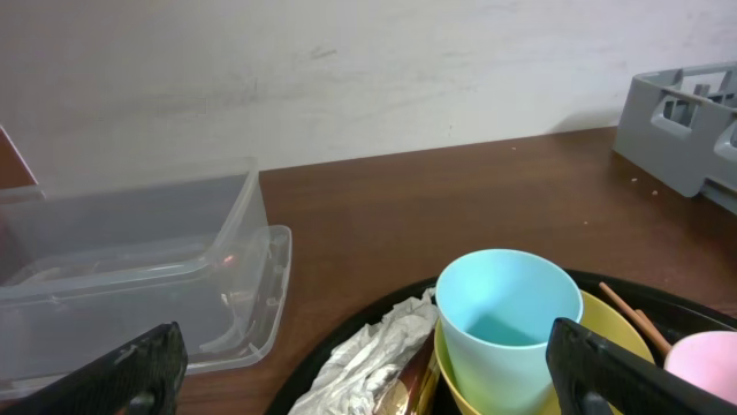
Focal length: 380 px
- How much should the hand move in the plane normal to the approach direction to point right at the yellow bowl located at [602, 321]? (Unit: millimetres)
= right: 149 / down: 97
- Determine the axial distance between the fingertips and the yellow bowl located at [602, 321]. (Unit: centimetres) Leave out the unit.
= 11.2
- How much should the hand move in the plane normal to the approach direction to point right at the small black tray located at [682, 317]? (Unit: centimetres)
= right: 22.6 / down: 11.7
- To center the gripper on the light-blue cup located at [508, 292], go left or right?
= right
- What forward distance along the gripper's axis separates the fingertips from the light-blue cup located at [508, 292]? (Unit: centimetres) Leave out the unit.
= 12.6
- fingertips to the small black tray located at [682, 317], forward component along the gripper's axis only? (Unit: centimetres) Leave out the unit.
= 13.6
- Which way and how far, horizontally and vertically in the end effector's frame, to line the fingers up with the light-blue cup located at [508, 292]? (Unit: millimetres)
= right: 90 / down: 85
